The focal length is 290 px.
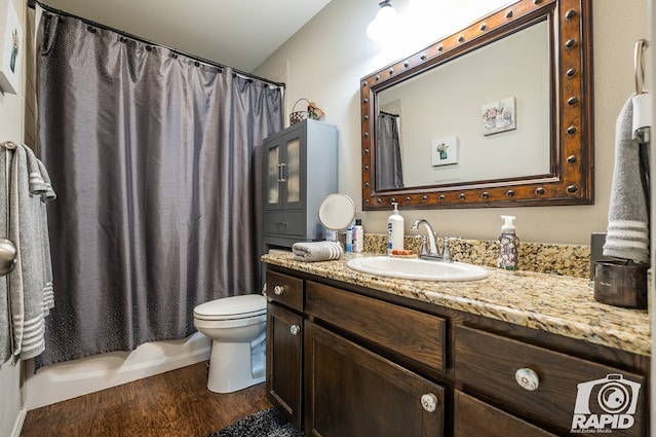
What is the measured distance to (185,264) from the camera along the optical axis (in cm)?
195

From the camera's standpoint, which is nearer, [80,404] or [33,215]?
[33,215]

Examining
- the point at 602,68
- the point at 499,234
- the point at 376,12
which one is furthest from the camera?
the point at 376,12

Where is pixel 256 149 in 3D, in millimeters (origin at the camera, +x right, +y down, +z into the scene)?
(-559, -535, 2289)

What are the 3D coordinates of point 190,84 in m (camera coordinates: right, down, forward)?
(-0.94, -0.91, 2.02)

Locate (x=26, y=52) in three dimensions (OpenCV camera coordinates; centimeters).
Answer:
(-151, -83, 148)

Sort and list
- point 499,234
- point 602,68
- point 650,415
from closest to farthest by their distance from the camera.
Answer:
point 650,415
point 602,68
point 499,234

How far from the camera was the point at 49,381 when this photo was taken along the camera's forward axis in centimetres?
163

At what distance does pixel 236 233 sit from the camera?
7.12 ft

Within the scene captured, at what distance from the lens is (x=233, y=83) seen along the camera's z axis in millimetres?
2186

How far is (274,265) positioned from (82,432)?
3.94ft

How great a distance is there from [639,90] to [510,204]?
49 cm

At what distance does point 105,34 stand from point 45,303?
1523mm

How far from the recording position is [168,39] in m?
2.26

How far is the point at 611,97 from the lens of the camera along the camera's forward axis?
861mm

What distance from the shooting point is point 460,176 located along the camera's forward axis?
123 centimetres

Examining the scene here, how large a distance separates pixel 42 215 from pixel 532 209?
210 centimetres

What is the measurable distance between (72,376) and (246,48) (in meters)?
2.53

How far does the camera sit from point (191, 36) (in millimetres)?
2215

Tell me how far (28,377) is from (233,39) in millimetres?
2493

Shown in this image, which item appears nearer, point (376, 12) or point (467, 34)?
point (467, 34)

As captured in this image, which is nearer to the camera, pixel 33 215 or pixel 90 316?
pixel 33 215

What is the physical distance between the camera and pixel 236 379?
1.74m
